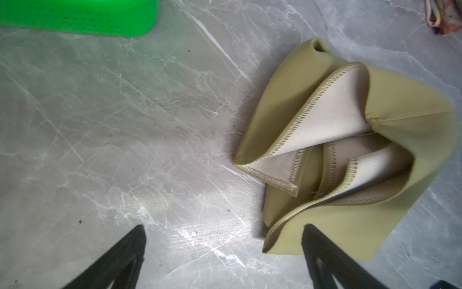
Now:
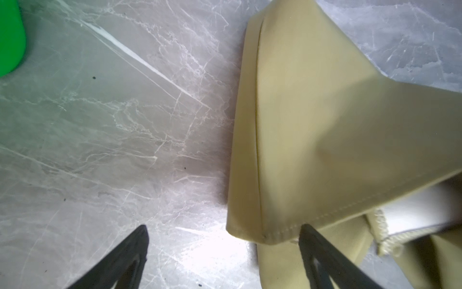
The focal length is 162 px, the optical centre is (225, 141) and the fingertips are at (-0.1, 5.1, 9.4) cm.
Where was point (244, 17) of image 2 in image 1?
[290, 35]
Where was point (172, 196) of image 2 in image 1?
[222, 143]
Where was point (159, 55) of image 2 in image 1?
[231, 47]
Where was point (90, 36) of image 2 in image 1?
[191, 24]
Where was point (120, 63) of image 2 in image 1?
[206, 46]
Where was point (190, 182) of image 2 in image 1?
[235, 136]
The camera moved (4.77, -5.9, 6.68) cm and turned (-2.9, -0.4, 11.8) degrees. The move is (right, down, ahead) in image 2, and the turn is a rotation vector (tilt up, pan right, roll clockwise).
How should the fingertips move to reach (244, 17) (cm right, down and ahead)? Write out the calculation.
Same point in image 1: (290, 35)
Lens distortion: small, but non-square pixels can throw off triangulation
Depth by eye ≈ 17.4 cm
Right of the camera ≈ 2.0 cm
Down from the camera ≈ -12.5 cm
Offset = (right, down, depth) - fingertips = (2.0, -12.5, 17.4) - (-0.1, 5.1, 9.4) = (2.1, -17.6, 8.0) cm
Between the fingers? no
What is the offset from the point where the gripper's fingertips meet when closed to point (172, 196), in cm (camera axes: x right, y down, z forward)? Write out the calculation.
Same point in image 1: (222, 143)
Lens distortion: small
Corrected for the turn = (222, 143) rotated by (2.9, 0.4, -11.8) degrees = (223, 135)
Parallax in y = 135 - 196 = -61 px
Pixels from centre = 135 - 141 = -6 px
Depth = (focal length * move down - pixels from centre * move ahead) / parallax = (162 * (-5.9) - (-6) * 6.68) / (-61) = (-955.8 - (-40.08)) / (-61) = -915.72 / (-61) = 15.0 cm
Right of the camera ≈ -4.9 cm
Down from the camera ≈ 4.8 cm
Offset = (right, down, depth) - fingertips = (-4.9, 4.8, 15.0) - (-0.1, 5.1, 9.4) = (-4.8, -0.3, 5.6) cm
Between the fingers? no
